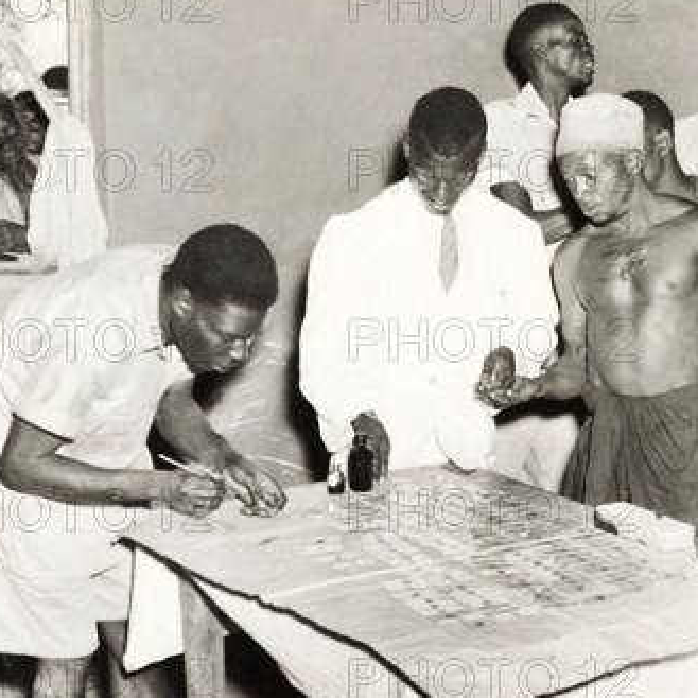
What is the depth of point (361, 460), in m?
4.402
